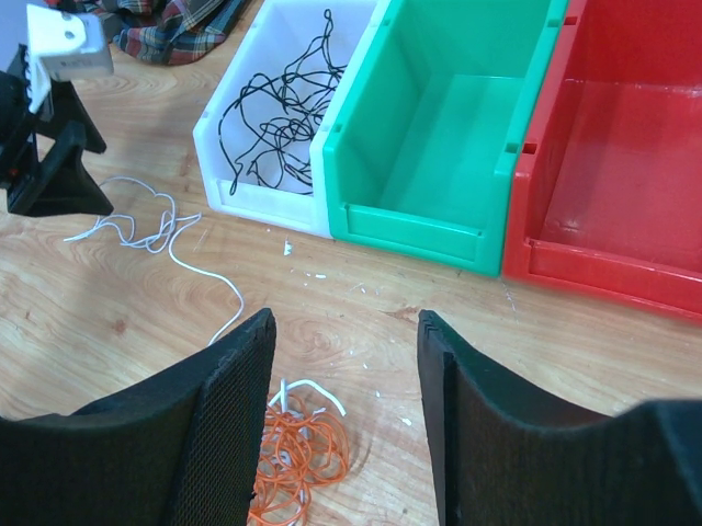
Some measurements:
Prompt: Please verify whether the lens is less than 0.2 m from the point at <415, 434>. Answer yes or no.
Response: No.

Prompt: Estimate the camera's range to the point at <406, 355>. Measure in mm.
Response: 313 mm.

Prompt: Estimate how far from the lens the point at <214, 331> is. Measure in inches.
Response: 15.0 in.

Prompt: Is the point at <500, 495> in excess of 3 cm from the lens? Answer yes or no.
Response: Yes.

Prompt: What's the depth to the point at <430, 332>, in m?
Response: 0.121 m.

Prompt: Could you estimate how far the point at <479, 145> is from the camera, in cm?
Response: 34.9 cm.

